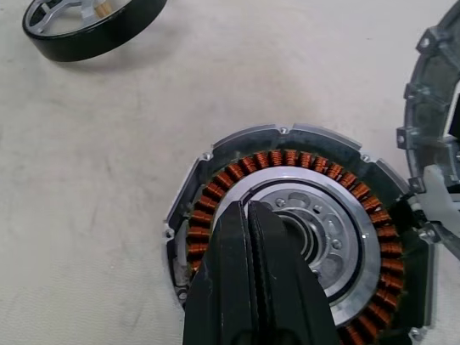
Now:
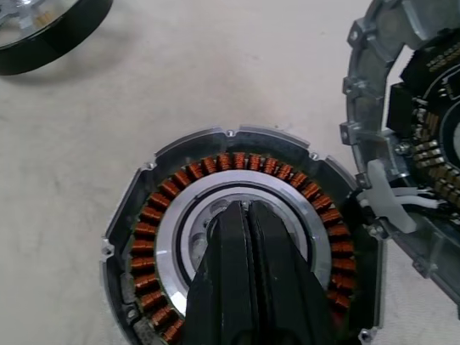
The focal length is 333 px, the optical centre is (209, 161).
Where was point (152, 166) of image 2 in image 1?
[208, 156]
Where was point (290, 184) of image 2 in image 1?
[340, 184]
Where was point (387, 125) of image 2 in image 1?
[450, 132]
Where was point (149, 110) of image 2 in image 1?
[198, 103]
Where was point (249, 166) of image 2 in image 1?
[300, 164]
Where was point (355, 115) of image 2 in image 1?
[414, 120]
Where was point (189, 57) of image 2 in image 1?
[237, 54]
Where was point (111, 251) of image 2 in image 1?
[171, 235]
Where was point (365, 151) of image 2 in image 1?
[421, 156]
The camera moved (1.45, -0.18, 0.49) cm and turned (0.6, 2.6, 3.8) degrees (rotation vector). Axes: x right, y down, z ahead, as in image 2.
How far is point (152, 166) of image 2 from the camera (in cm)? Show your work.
Same point in image 1: (208, 156)
Lens distortion: small
Corrected for the turn = (208, 156) rotated by (-0.6, -2.6, -3.8) degrees = (193, 160)
Parallax in x = 193 - 152 = 41 px
Pixels from centre = 193 - 209 = -16 px
Depth = (focal length × move right - pixels from centre × move ahead) / parallax = (333 × 1.45 - (-16) × 0.49) / 41 = (482.85 - (-7.84)) / 41 = 490.69 / 41 = 12.0 cm
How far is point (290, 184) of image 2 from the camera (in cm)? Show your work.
Same point in image 1: (340, 184)
Lens distortion: small
Corrected for the turn = (340, 184) rotated by (-0.6, -2.6, -3.8) degrees = (324, 179)
Parallax in x = 324 - 290 = 34 px
Pixels from centre = 324 - 209 = 115 px
Depth = (focal length × move right - pixels from centre × move ahead) / parallax = (333 × 1.45 - 115 × 0.49) / 34 = (482.85 - 56.35) / 34 = 426.5 / 34 = 12.5 cm
